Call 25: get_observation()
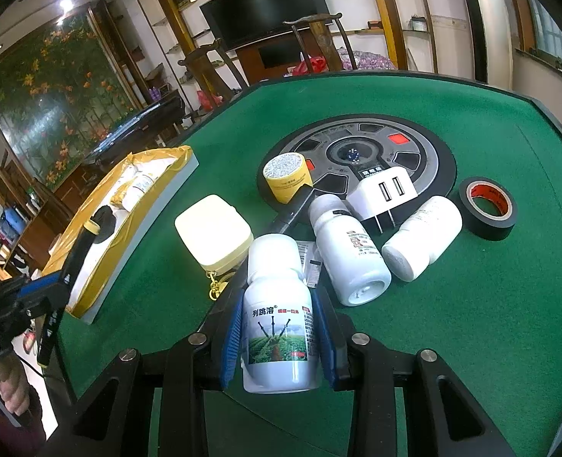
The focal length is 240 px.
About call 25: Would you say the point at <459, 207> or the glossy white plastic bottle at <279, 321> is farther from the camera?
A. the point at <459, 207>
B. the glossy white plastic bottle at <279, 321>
A. the point at <459, 207>

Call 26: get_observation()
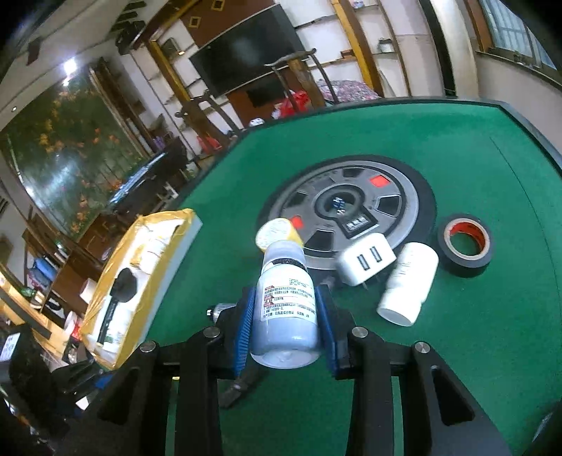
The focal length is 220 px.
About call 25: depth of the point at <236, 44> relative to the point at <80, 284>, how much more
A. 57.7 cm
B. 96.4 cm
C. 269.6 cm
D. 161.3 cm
D. 161.3 cm

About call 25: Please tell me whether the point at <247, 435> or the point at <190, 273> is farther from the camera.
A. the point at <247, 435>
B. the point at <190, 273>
B. the point at <190, 273>

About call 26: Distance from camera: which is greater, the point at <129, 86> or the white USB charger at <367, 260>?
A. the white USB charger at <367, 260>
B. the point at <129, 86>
B. the point at <129, 86>

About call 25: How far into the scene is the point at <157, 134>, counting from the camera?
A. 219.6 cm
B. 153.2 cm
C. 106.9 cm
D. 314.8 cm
B. 153.2 cm

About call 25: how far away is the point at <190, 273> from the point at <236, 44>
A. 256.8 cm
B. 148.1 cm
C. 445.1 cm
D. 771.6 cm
A. 256.8 cm

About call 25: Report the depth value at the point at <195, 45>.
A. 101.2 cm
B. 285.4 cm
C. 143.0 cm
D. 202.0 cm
D. 202.0 cm

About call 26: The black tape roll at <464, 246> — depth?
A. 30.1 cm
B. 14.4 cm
B. 14.4 cm

